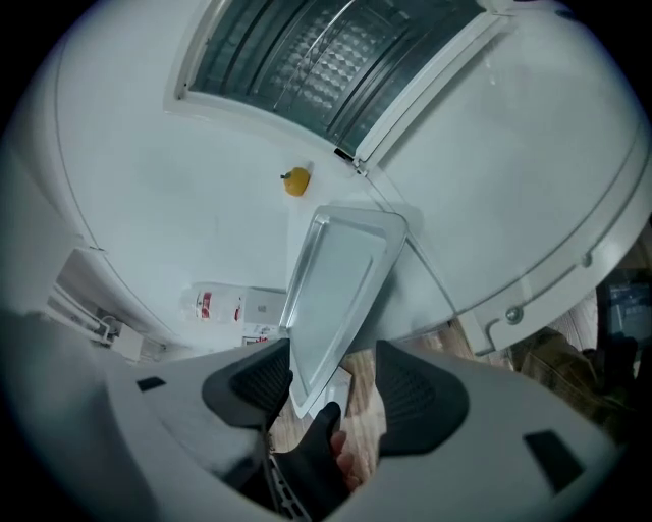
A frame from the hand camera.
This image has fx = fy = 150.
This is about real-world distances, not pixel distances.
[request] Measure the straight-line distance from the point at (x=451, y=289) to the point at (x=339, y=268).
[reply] 13.9 centimeters
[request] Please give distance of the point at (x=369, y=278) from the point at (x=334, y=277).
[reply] 7.0 centimeters
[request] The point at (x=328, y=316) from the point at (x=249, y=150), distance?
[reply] 58.2 centimeters
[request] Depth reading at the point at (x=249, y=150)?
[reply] 42.2 centimeters
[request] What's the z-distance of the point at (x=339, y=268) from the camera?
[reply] 20.8 centimeters
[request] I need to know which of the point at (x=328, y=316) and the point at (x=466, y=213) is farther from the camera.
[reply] the point at (x=328, y=316)
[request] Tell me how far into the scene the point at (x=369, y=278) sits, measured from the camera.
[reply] 15.4 centimeters
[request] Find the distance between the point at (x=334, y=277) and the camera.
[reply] 21.5 centimeters
